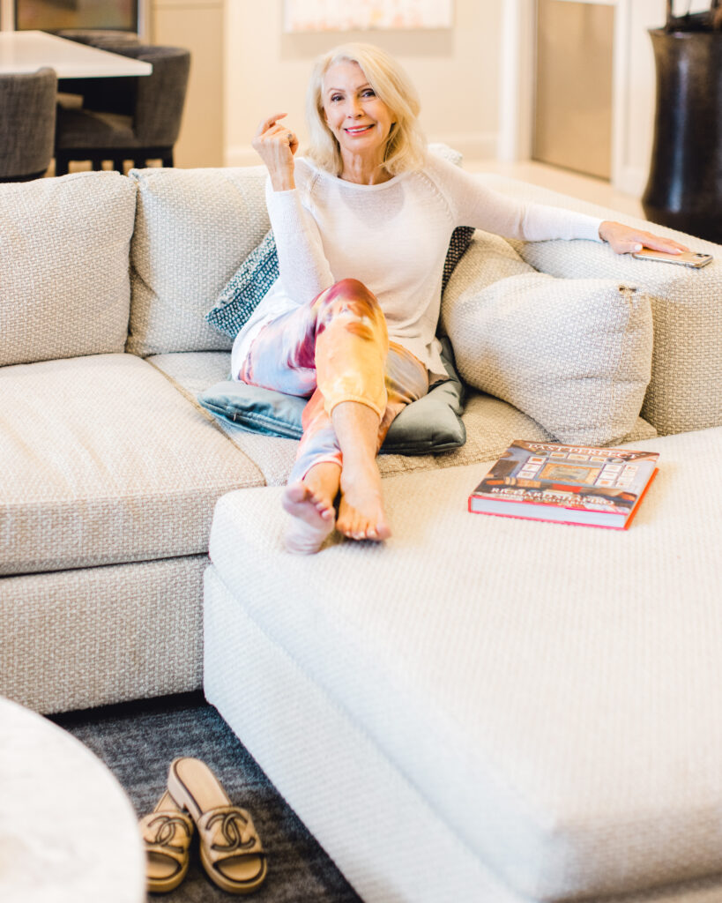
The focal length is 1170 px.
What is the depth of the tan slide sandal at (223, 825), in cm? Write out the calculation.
Opposite edges: (188, 757), (250, 892)
Physical size: about 20.0 cm
Apparent size = sqrt((250 - 188)^2 + (892 - 757)^2) = 149 px
Distance = focal length * physical size / apparent size = 1170 * 20.0 / 149 = 157.0 cm
